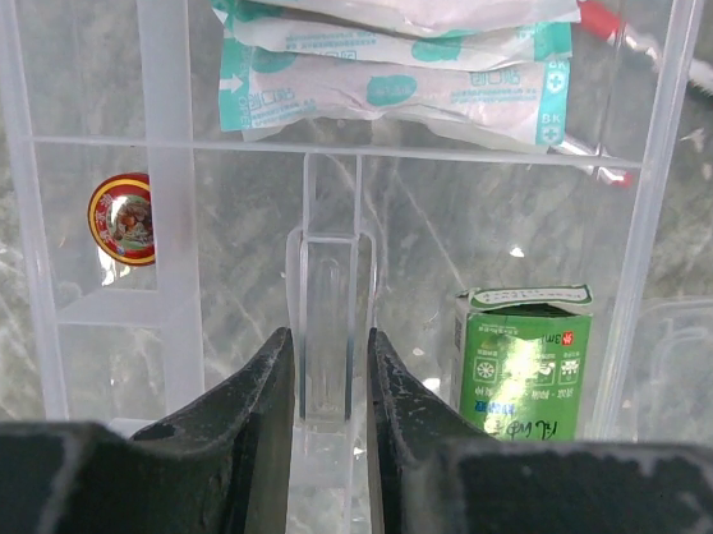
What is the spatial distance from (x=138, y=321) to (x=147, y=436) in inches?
7.45

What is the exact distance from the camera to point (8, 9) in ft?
0.762

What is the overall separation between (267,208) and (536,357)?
0.493ft

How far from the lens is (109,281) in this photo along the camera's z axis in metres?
0.243

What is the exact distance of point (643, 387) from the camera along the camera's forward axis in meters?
0.245

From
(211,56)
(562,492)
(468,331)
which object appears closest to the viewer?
(562,492)

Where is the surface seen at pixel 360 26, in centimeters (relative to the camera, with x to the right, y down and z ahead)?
(0.1, -5.5, 11.4)

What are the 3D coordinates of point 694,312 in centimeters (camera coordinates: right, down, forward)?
(16.5, 2.2, 24.1)

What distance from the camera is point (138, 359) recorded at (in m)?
0.246

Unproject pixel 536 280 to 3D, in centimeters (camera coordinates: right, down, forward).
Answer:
(8.6, 0.7, 24.1)

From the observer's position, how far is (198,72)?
0.767ft

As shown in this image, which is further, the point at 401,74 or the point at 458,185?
the point at 458,185

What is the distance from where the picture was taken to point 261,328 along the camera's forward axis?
24.4 centimetres

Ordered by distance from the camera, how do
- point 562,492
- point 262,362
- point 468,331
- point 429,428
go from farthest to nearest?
1. point 468,331
2. point 262,362
3. point 429,428
4. point 562,492

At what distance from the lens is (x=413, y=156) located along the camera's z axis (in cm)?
23.5

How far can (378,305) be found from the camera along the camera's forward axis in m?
0.242

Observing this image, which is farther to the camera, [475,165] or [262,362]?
[475,165]

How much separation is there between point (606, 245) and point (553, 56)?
14.6cm

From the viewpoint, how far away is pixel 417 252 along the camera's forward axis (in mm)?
240

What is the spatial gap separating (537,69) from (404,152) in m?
0.119

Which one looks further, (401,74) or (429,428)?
(401,74)

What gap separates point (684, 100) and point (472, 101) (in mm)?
174

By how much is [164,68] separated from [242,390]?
19.3cm
